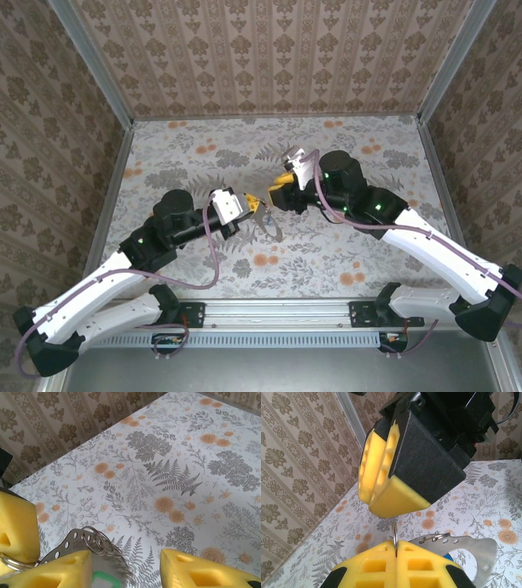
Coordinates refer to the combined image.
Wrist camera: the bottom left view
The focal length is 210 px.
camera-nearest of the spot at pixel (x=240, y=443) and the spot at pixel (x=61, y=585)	The spot at pixel (x=61, y=585).
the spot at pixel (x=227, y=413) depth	62 cm.
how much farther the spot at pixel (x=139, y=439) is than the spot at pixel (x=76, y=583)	56 cm.
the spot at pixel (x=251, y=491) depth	45 cm.
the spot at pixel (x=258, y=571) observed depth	36 cm.
